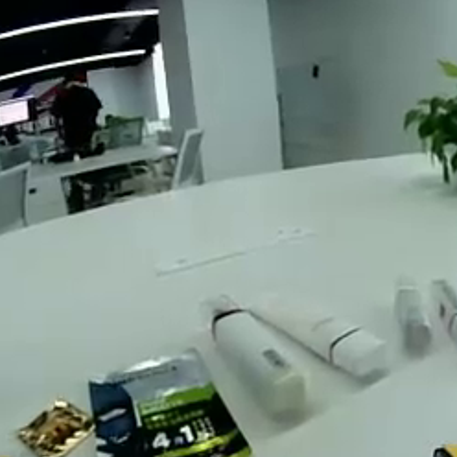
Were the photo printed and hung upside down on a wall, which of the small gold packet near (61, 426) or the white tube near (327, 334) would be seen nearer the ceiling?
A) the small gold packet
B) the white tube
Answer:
A) the small gold packet
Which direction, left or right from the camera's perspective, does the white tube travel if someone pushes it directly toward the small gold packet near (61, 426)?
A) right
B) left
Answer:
B) left
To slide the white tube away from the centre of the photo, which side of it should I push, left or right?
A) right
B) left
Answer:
B) left
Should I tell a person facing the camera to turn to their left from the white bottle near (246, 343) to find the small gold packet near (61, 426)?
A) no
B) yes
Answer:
A) no
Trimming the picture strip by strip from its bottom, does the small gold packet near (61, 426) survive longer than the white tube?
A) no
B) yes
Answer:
A) no
